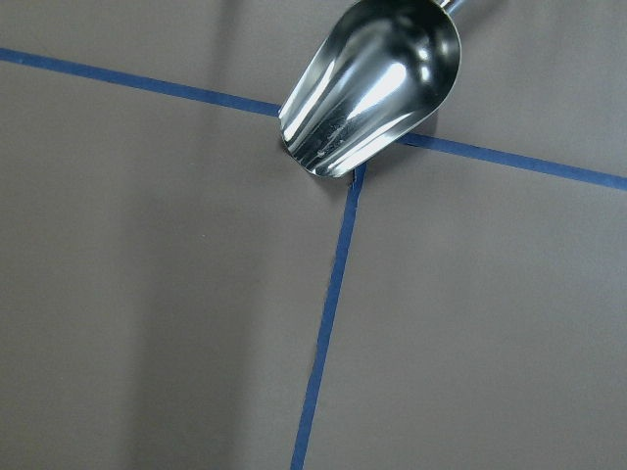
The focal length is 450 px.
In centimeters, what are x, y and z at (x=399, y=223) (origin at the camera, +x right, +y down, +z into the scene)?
(6.9, -0.8, 36.8)

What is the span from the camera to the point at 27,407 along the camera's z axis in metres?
0.369

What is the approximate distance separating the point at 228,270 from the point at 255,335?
0.057 meters

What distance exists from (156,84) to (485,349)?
34.3 centimetres

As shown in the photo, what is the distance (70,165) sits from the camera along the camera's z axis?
368 millimetres

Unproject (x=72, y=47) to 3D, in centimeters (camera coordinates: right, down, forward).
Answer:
(-19.7, -15.1, 36.7)

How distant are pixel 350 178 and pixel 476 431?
230mm

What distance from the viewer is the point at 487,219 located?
1.207ft

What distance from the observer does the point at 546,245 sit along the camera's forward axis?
14.48 inches

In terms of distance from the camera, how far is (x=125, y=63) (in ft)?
1.205

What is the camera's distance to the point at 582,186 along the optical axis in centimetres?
36.7

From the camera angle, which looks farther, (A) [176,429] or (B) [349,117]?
(A) [176,429]

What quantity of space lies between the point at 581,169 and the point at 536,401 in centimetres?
19.3

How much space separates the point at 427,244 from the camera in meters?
0.368

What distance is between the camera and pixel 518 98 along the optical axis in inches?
14.44

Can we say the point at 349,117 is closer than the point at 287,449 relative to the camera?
Yes

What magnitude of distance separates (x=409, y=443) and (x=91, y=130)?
1.191 feet

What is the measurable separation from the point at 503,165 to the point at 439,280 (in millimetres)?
106

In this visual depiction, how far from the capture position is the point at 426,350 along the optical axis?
36.9 centimetres

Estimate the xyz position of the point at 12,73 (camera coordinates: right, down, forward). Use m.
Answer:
(-0.246, -0.130, 0.367)
